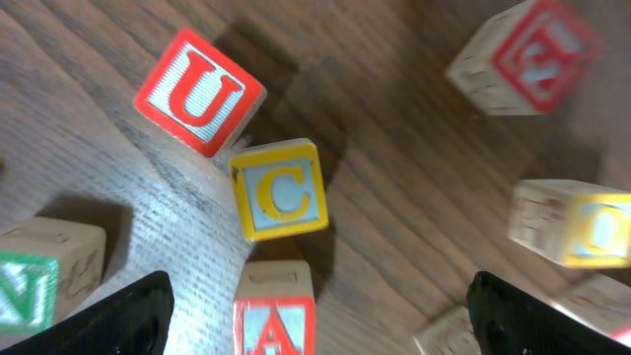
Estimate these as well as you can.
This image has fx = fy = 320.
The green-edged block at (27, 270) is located 9.5 centimetres from the end effector's fingertips.
